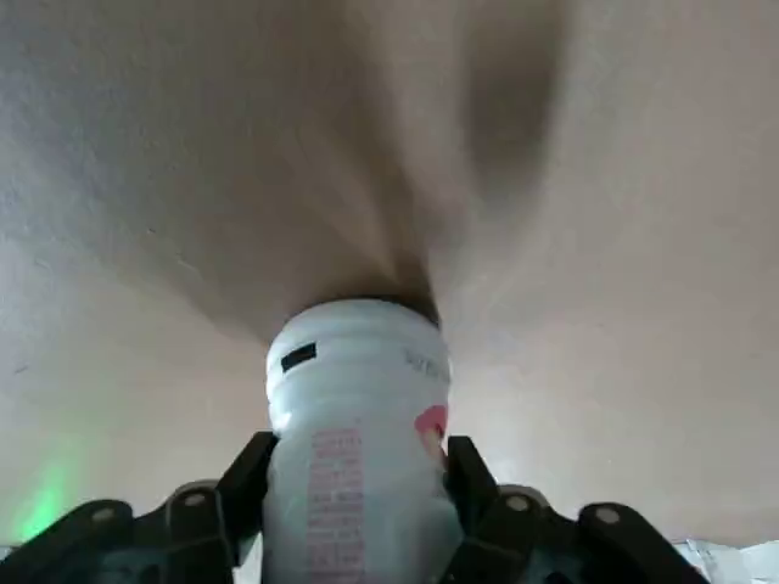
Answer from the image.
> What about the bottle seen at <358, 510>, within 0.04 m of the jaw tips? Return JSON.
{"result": false}
